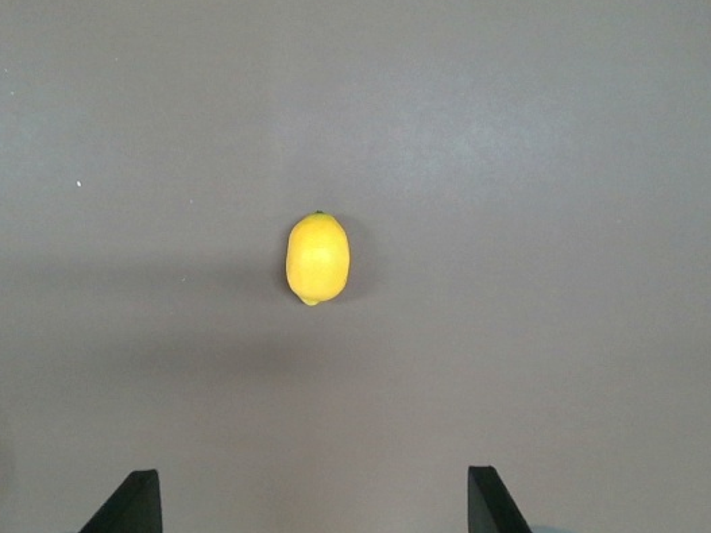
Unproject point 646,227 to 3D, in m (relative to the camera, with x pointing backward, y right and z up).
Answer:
(-0.541, 0.300, 0.040)

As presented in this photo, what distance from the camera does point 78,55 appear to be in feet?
1.706

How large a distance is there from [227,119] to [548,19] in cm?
32.9

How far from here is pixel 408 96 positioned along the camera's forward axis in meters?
0.525

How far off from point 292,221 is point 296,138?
8.4 centimetres

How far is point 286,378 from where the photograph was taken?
0.563 meters

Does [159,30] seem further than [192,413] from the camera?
No

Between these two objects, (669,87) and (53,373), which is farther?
(53,373)

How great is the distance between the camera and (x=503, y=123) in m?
0.528

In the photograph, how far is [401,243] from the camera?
1.785ft

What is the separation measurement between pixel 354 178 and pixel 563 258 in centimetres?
23.2

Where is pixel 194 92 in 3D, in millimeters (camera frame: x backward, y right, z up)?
(-524, -161, 174)

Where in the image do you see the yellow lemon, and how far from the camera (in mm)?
(317, 258), 484 mm

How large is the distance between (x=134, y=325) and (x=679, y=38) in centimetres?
62.4

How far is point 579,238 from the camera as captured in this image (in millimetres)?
542

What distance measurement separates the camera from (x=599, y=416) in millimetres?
568

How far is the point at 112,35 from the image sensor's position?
0.518m
